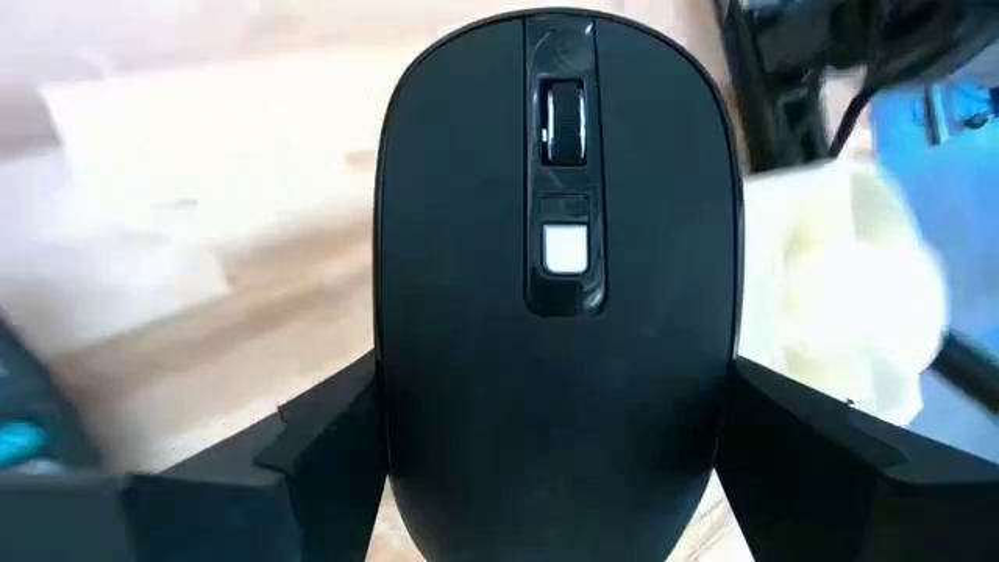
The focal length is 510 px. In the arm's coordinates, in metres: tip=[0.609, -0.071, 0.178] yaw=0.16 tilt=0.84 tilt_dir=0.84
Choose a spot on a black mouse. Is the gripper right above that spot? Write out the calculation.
Black mouse: at (554, 266)
Where the gripper would land: (549, 373)
Gap right in the image ~ -0.020 m
Gap up in the image ~ 0.018 m
Image right, in the arm's axes = (cos(yaw), sin(yaw)) = (cos(0.16), sin(0.16)) = (0.987, 0.159)
Image up, in the arm's axes = (-sin(yaw), cos(yaw)) = (-0.159, 0.987)
Move = gap right * image right + gap up * image up = -0.020 * (0.987, 0.159) + 0.018 * (-0.159, 0.987) = (-0.023, 0.015) m
Target = tip + move = (0.609, -0.071) + (-0.023, 0.015) = (0.586, -0.056) m
Distance to move = sqrt((-0.023)**2 + 0.015**2) = 0.027 m
Lined up (within 0.02 m)? 0.027 >= 0.02, so no
